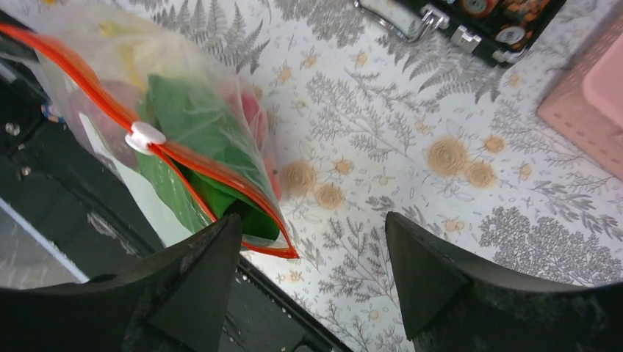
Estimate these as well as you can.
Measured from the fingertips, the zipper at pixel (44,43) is 15.4 cm away.
